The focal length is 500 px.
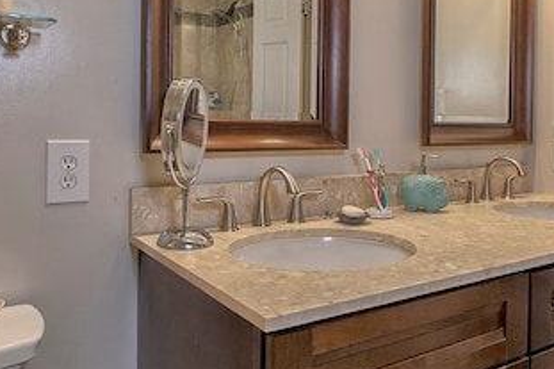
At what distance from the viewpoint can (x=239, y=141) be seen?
1.21m

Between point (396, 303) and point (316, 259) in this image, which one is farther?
point (316, 259)

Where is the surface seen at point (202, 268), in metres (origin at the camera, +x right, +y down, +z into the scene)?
(-0.13, 0.14, 0.89)

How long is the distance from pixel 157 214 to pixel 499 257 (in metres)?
0.69

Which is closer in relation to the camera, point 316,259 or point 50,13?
point 50,13

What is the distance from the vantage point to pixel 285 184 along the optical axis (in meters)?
1.28

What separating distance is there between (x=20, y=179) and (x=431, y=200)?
1.06m

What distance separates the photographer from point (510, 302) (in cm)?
99

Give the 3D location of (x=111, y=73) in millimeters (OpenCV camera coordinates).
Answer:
(-355, -237, 1030)

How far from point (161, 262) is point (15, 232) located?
0.95ft

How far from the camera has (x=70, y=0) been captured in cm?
97

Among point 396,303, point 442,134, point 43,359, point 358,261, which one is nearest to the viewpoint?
point 396,303

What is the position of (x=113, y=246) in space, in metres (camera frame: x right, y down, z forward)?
(-0.35, 0.13, 1.07)

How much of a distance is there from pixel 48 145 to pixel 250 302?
54 centimetres

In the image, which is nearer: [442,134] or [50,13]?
[50,13]

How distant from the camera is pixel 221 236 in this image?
3.68 ft

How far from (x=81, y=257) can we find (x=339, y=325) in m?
0.57

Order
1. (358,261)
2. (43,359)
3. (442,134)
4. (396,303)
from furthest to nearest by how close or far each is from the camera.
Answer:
1. (442,134)
2. (358,261)
3. (43,359)
4. (396,303)

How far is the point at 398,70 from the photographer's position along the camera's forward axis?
4.98 ft

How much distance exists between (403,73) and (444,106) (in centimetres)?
21

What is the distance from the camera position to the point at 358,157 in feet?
4.77

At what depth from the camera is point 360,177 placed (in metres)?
1.43

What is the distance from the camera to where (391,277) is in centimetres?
86
